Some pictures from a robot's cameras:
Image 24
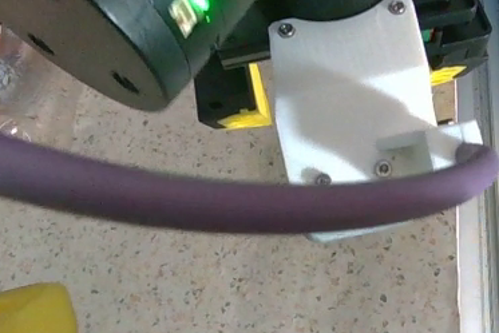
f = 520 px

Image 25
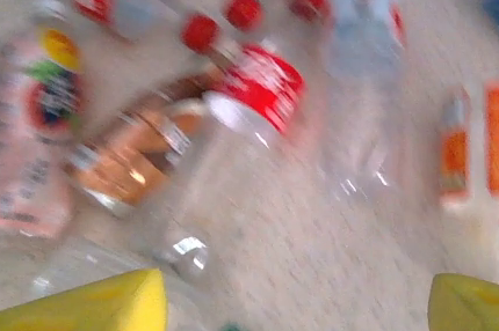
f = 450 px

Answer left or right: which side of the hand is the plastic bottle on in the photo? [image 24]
Left.
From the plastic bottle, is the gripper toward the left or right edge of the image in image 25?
Left.
